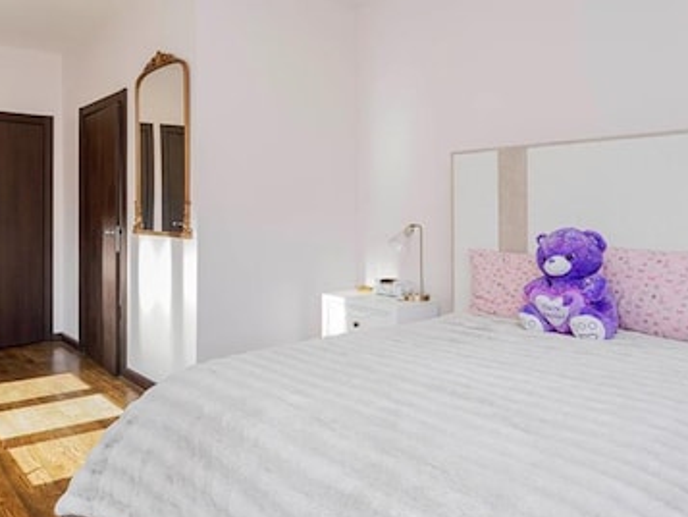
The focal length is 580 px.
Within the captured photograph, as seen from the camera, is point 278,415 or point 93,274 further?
point 93,274

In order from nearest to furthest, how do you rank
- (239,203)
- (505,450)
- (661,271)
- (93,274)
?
1. (505,450)
2. (661,271)
3. (239,203)
4. (93,274)

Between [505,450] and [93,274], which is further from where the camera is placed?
[93,274]

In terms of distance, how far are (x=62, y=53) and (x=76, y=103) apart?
0.57 meters

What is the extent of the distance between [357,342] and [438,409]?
0.71m

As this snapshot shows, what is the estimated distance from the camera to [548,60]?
9.71 feet

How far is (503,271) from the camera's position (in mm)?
2916

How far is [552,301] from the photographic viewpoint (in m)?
2.47

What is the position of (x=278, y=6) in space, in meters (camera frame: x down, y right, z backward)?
(-1.49, -0.39, -3.30)

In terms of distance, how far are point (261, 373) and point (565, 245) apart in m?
1.42

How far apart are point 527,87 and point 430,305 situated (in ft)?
4.08

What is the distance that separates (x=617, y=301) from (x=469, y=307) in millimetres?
707

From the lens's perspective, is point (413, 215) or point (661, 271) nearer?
point (661, 271)

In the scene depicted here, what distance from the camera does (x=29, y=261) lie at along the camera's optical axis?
4.39 meters

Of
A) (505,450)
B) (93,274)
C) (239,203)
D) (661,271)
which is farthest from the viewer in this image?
(93,274)

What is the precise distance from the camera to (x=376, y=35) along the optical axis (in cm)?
368

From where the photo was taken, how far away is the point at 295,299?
353 centimetres

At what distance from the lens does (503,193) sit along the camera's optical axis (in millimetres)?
3063

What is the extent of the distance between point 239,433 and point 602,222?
2.00 metres

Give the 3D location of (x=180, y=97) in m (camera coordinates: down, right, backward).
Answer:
(-0.89, -0.90, -3.02)

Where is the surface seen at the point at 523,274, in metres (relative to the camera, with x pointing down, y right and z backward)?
(0.06, 0.80, -2.85)

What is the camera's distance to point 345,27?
3.72 m

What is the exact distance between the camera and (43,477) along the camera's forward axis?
229 cm
